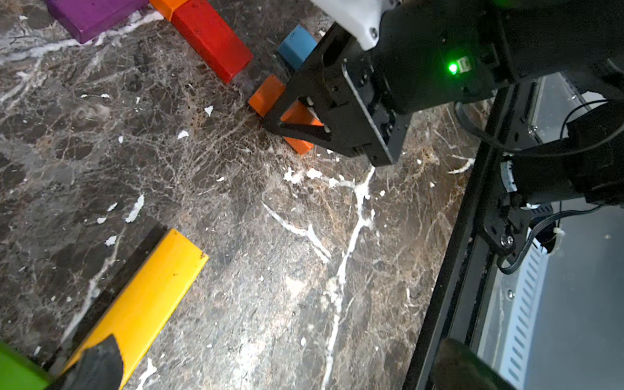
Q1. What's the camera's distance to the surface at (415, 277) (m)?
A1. 0.316 m.

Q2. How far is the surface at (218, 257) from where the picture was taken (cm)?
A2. 21.7 cm.

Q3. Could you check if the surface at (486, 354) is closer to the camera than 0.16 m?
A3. No.

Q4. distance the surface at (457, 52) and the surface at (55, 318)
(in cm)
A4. 24.2 cm.

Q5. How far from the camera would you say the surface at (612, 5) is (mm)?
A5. 126 mm.

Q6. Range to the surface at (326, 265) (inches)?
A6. 10.4 in.

